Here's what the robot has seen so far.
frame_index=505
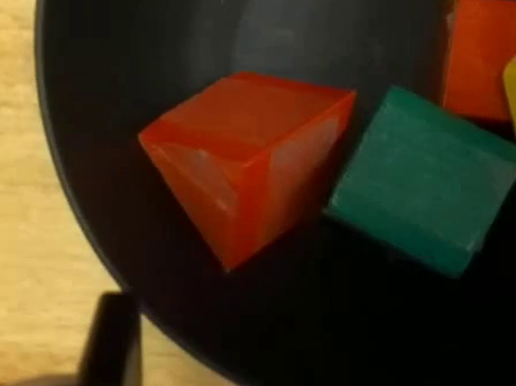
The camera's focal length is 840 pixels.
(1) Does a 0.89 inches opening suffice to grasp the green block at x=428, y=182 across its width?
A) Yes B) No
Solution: B) No
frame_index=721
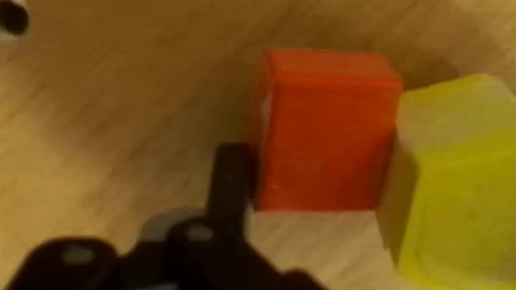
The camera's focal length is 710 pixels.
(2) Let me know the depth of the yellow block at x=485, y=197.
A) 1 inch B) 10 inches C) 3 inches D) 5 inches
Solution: D) 5 inches
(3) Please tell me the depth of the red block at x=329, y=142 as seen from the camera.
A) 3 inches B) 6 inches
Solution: B) 6 inches
